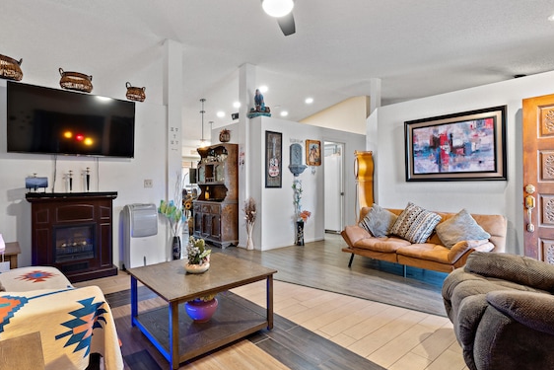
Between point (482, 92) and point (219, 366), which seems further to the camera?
point (482, 92)

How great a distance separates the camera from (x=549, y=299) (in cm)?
141

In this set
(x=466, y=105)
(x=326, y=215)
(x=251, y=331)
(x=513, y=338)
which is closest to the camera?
(x=513, y=338)

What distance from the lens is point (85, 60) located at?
4491 millimetres

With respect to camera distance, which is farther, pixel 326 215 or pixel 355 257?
pixel 326 215

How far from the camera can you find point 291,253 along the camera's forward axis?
5.09 meters

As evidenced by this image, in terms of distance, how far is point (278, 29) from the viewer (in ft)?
13.2

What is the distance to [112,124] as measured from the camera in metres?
3.87

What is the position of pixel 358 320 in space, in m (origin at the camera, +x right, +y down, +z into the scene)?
(0.71, 1.18, 2.58)

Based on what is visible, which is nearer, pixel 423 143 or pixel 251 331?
pixel 251 331

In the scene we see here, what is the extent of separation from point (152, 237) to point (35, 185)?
1.53 metres

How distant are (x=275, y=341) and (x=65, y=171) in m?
3.29

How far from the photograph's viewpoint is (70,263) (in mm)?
3450

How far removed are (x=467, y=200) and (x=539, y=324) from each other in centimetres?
307

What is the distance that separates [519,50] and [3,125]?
22.6 ft

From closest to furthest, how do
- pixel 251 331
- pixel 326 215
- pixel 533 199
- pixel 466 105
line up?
pixel 251 331 → pixel 533 199 → pixel 466 105 → pixel 326 215

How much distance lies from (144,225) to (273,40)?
3250mm

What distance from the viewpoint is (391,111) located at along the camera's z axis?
483 cm

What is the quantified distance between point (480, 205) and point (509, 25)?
2.26m

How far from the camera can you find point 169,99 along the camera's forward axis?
4.37 meters

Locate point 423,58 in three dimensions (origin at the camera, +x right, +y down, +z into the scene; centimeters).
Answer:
(236, -204, 483)

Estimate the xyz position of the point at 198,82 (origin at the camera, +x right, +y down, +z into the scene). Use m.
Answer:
(-1.57, -2.04, 5.80)

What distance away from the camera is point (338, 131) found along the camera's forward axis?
6733 mm
